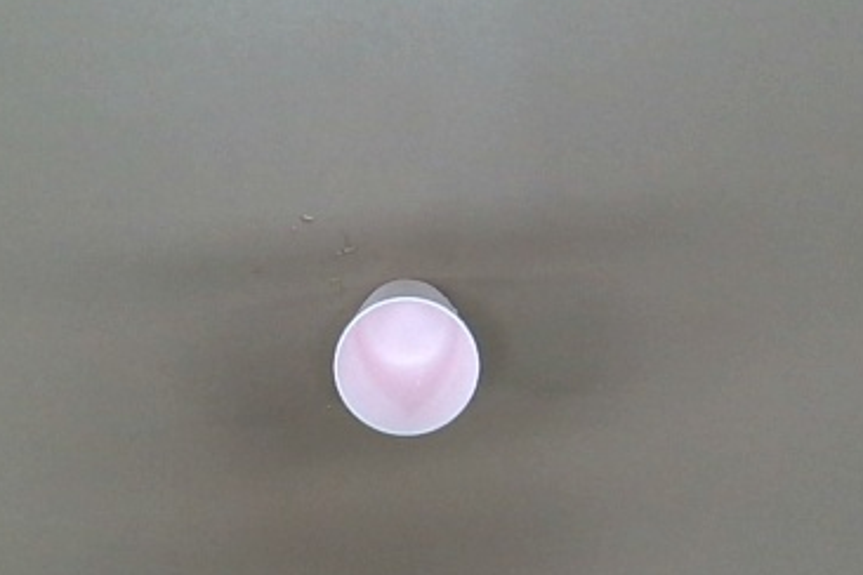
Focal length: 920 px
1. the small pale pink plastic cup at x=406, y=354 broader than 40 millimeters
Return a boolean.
true
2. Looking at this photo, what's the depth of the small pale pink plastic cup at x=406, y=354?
about 53 centimeters
